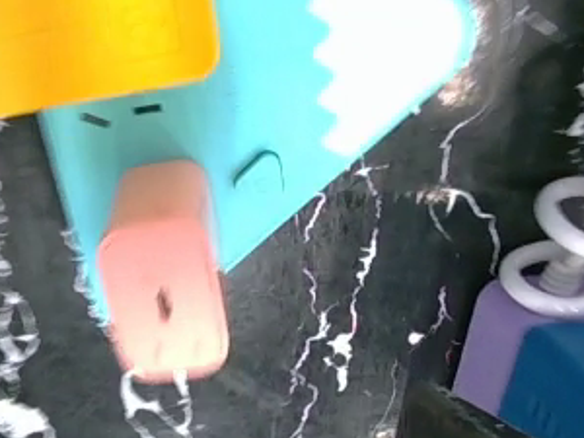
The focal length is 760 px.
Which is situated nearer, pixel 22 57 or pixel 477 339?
pixel 22 57

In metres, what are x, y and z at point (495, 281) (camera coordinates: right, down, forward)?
(0.077, 0.024, 0.298)

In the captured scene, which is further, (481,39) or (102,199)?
(481,39)

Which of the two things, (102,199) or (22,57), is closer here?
(22,57)

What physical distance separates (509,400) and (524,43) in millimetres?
124

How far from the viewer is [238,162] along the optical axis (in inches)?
8.34

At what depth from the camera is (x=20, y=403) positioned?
10.29 inches

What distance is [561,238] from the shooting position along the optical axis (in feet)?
0.878

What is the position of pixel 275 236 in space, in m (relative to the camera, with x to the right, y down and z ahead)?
(-0.006, 0.006, 0.269)

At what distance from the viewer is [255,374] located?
0.288 meters

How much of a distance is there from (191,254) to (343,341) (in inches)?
5.26

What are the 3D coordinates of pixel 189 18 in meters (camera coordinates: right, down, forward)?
(-0.018, -0.035, 0.138)

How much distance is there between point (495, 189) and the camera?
0.953 ft

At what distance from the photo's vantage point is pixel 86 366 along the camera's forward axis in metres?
0.264

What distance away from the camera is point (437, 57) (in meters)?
0.207

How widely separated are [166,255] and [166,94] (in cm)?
5.0

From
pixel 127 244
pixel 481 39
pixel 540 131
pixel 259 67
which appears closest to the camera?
pixel 127 244

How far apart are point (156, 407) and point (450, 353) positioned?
121mm

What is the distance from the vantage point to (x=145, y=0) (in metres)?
0.136

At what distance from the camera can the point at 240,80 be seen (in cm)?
20.3

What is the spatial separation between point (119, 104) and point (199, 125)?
0.022 m

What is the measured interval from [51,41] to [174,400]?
0.579 ft

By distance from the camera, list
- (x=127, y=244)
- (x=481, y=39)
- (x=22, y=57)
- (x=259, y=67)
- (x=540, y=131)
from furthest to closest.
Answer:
(x=540, y=131), (x=481, y=39), (x=259, y=67), (x=127, y=244), (x=22, y=57)
